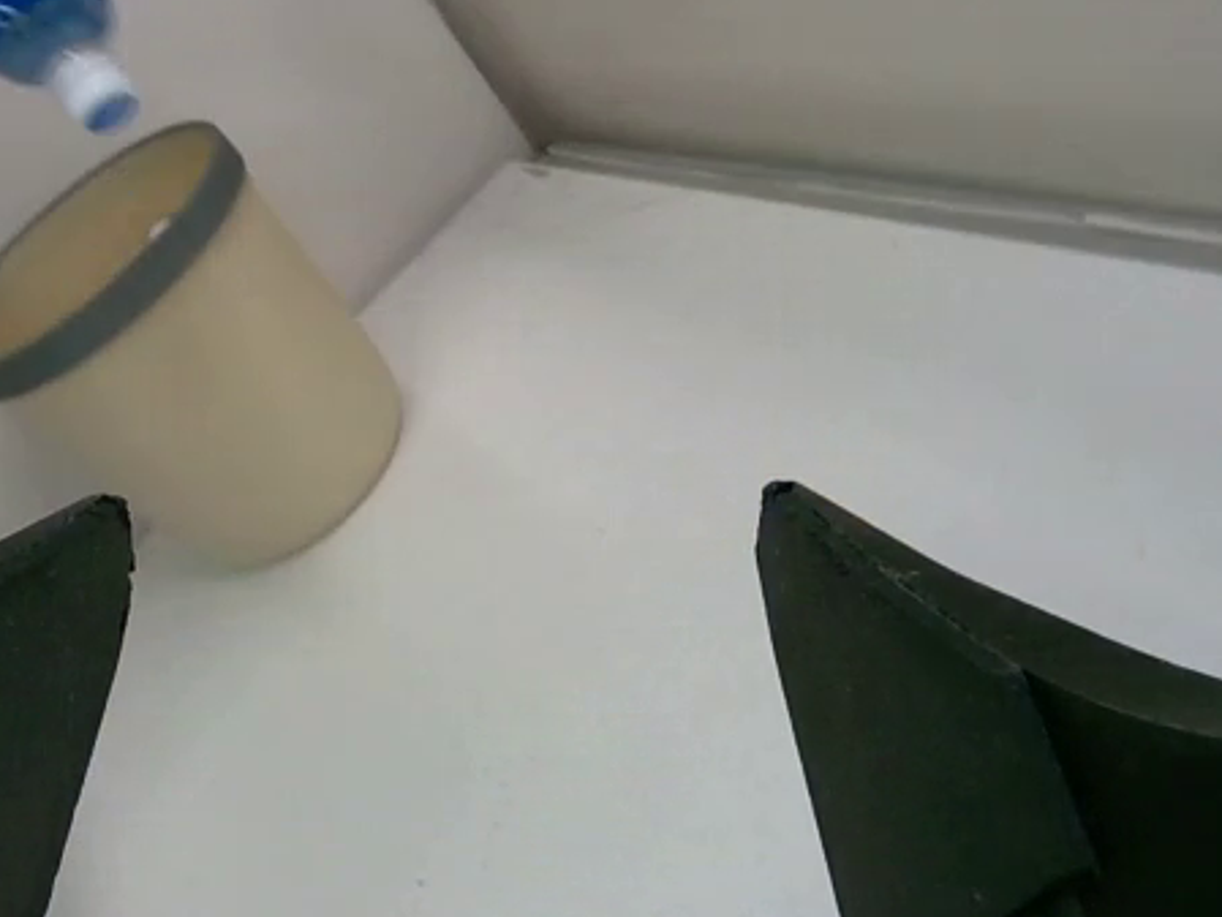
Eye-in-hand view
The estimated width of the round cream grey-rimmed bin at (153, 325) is 19.2 centimeters.
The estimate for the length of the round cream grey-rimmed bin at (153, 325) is 32.2 centimeters.
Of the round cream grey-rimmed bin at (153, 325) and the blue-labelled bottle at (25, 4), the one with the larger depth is the round cream grey-rimmed bin.
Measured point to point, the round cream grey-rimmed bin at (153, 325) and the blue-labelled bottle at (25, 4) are 21.2 centimeters apart.
